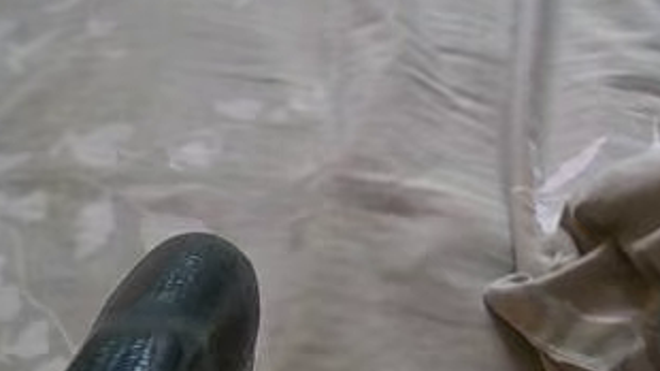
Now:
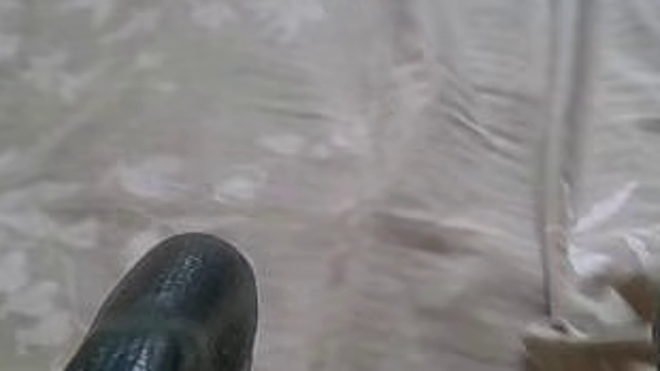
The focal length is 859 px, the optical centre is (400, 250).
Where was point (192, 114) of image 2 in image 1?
[145, 80]
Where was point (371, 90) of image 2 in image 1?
[330, 53]
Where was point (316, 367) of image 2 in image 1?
[277, 335]
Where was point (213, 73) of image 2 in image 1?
[167, 39]
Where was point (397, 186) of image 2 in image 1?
[358, 149]
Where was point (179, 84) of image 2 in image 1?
[131, 50]
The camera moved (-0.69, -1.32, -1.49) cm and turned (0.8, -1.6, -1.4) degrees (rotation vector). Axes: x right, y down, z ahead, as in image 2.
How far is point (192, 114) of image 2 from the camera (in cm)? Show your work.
Match in image 1: (145, 80)
Lens distortion: small
Without the rotation = (145, 80) rotated by (-0.8, 1.6, 1.4) degrees = (176, 88)
Parallax in y = 88 - 114 = -26 px
Pixels from centre = 88 - 250 = -162 px
Depth = (focal length × move down - pixels from centre × move ahead) / parallax = (859 × (-1.32) - (-162) × (-1.49)) / (-26) = (-1133.88 - 241.38) / (-26) = -1375.26 / (-26) = 52.9 cm
